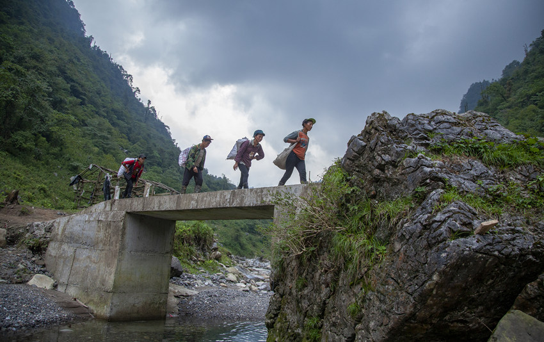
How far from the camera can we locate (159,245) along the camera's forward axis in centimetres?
1099

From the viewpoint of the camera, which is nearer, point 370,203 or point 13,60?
point 370,203

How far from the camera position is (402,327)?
3.81 metres

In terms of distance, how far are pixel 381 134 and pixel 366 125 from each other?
17.9 inches

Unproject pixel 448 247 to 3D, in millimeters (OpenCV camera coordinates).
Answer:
(1873, 809, 3596)

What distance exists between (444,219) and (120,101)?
283ft

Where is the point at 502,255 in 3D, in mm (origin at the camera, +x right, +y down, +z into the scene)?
(2413, 887, 3553)

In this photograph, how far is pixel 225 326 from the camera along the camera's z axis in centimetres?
1005

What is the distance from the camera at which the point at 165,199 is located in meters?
9.24

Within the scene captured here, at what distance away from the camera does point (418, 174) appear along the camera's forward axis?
15.2ft

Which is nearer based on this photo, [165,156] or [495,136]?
[495,136]

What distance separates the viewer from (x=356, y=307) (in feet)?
14.3

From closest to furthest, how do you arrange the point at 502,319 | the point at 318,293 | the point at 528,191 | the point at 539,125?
the point at 502,319 < the point at 528,191 < the point at 318,293 < the point at 539,125

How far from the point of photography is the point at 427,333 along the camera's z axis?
12.6 feet

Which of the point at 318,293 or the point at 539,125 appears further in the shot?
the point at 539,125

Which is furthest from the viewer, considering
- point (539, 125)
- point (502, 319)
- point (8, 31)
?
point (8, 31)

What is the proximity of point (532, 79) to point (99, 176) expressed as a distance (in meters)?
55.3

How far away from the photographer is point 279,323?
578 centimetres

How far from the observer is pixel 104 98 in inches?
2376

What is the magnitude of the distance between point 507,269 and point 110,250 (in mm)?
9793

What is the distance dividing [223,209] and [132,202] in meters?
3.73

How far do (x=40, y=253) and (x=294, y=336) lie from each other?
11.4 meters

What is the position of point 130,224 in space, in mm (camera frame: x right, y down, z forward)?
(-4270, 1610, 10234)
